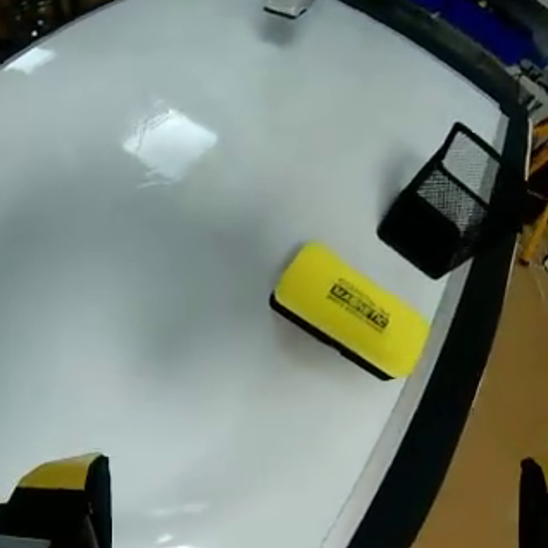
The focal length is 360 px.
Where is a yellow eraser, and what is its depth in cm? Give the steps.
Location: (378, 331)
Edge pixels: (286, 269), (418, 357)
Size in the image = √((418 − 286)² + (357 − 269)²) = 159 px
Actual size ≈ 10.9 cm
Distance from the camera = focal length × actual size / size in the image = 360 × 10.9 / 159 = 24.7 cm
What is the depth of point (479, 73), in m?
0.53
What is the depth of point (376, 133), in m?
0.35
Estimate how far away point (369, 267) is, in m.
0.29
